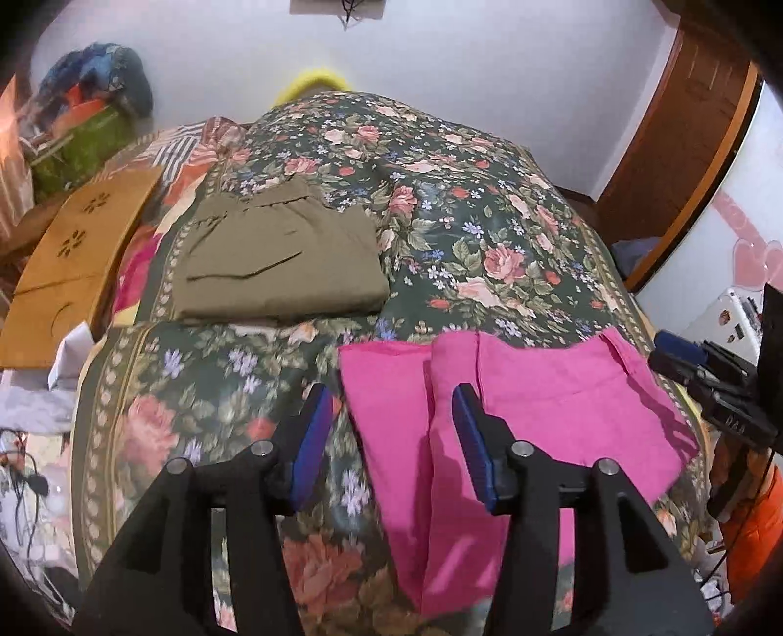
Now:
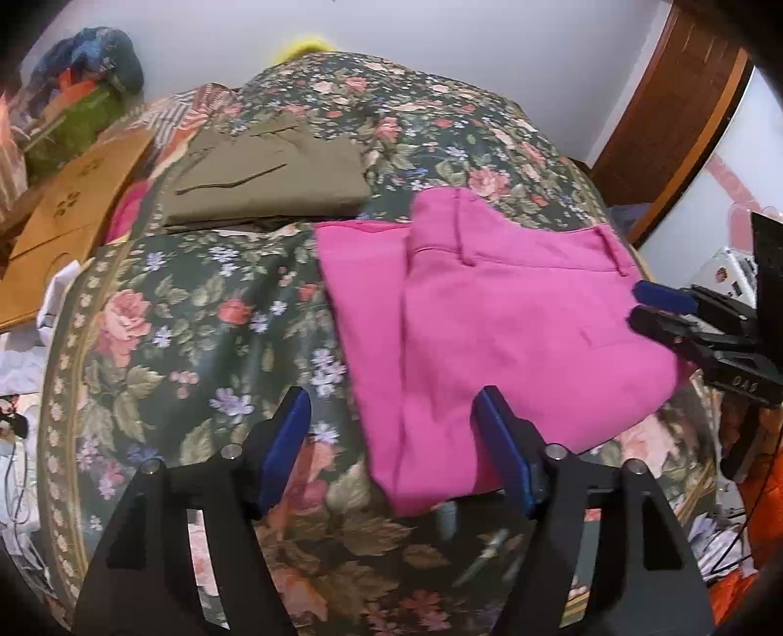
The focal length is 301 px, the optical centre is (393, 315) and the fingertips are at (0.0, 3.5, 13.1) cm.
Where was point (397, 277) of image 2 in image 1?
[419, 405]
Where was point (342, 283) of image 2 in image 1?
[366, 409]
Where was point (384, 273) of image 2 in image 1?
[406, 398]
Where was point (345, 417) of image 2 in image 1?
[372, 533]
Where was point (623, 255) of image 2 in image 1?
[629, 353]
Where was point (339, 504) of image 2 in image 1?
[368, 600]
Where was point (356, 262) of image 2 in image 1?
[379, 388]
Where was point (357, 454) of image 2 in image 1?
[383, 561]
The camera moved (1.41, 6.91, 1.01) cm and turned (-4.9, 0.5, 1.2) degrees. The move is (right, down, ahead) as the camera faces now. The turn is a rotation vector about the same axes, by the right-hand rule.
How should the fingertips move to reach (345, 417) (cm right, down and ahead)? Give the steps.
Match in image 1: (372, 533)
Lens distortion: too large to triangulate
Depth by eye ≈ 15.6 cm
Right of the camera ≈ -2.6 cm
Down from the camera ≈ 5.6 cm
From the fingertips = (right, down, depth) - fingertips = (-2.6, 5.6, 15.6) - (0.0, 3.5, 13.1) = (-2.6, 2.1, 2.5) cm
Between the fingers? no
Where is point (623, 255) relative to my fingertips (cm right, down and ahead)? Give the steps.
Match in image 1: (629, 353)
Lens distortion: too large to triangulate
Depth by eye ≈ 19.6 cm
Right of the camera ≈ 19.4 cm
Down from the camera ≈ -5.1 cm
From the fingertips = (right, down, depth) - fingertips = (19.4, -5.1, 19.6) - (0.0, 3.5, 13.1) = (19.4, -8.6, 6.5) cm
Between the fingers? no
